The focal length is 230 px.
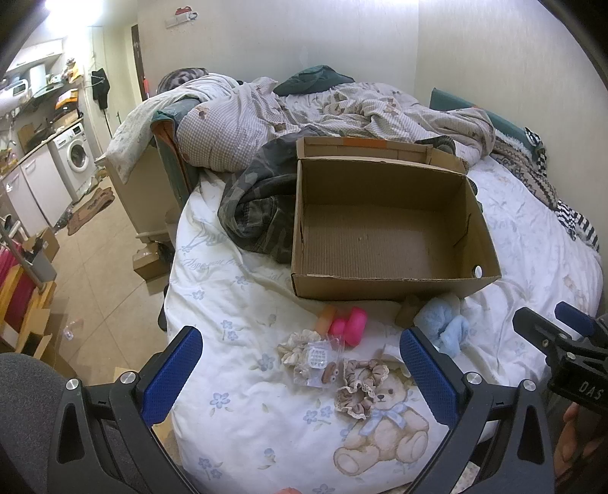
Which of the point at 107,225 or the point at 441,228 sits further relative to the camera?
the point at 107,225

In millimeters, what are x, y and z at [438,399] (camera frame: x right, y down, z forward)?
(50, 52, 64)

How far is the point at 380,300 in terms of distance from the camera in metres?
0.314

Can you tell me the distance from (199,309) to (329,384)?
0.203 m

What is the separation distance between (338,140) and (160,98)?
621mm

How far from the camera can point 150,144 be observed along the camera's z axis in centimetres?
59.0

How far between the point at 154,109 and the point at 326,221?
0.676 meters

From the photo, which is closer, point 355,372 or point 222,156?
point 355,372

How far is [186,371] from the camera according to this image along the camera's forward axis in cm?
8.7

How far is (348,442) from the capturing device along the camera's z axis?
0.191 m

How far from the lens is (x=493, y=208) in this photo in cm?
48.3

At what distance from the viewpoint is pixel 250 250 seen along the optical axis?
1.280 feet

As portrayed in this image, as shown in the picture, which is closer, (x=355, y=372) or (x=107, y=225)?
(x=355, y=372)

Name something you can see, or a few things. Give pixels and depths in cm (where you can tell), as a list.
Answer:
- pink soft roll (352, 325): 26.1 cm
- cream scrunchie (298, 344): 26.8 cm
- camouflage garment (258, 213): 38.3 cm
- empty cardboard box (391, 283): 24.7 cm
- tiled floor (95, 274)
- rumpled checked duvet (304, 110)

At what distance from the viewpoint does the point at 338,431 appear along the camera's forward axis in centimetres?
20.1

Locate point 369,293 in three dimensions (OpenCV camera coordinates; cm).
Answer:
(8.7, 4.4, 28.6)

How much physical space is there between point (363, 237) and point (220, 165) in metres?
0.386

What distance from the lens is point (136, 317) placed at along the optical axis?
820 mm
